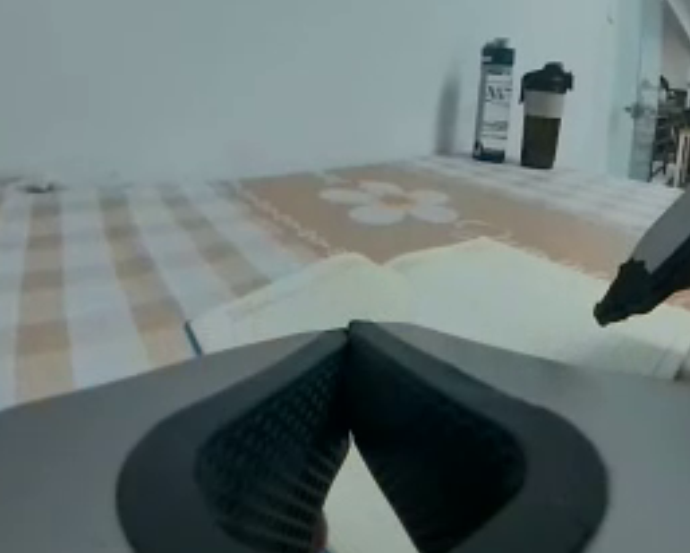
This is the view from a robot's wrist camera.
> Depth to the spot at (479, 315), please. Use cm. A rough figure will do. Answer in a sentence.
The distance from the camera to the spot at (479, 315) is 28 cm.
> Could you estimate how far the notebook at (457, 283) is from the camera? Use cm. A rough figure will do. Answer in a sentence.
The estimated depth of the notebook at (457, 283) from the camera is 32 cm.
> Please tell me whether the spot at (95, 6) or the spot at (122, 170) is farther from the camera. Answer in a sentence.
Comparing the spot at (122, 170) and the spot at (95, 6), the more distant object is the spot at (122, 170).
